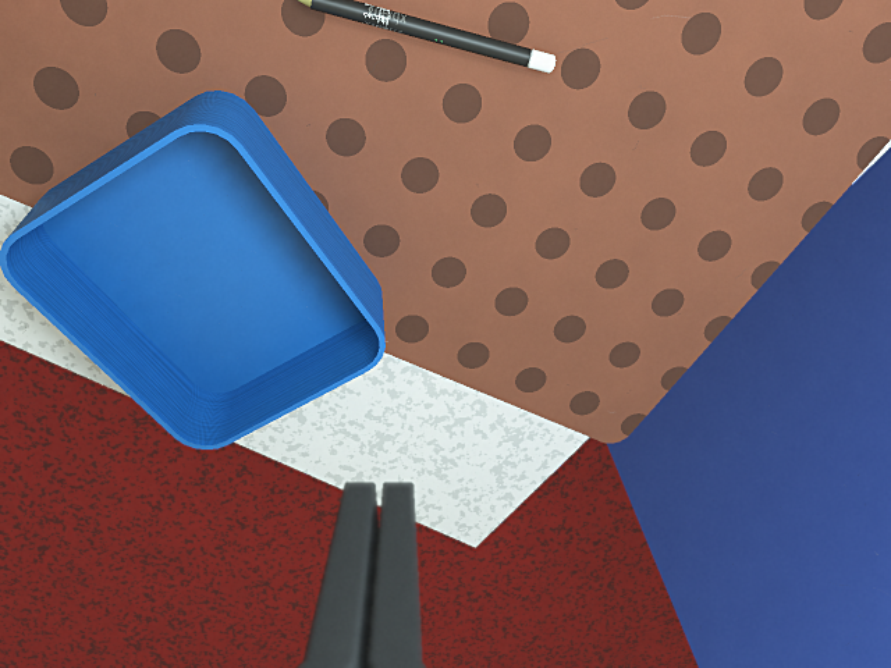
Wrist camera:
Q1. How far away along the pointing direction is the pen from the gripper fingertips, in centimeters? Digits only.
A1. 29.6

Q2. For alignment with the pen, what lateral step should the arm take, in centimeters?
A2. 0.4 right

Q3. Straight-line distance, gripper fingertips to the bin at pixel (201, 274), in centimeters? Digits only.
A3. 33.6

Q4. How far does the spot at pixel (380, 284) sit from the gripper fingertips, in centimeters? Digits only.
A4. 33.0

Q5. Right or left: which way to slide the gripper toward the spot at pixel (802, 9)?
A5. right

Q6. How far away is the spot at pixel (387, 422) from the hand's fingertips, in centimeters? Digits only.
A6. 38.4

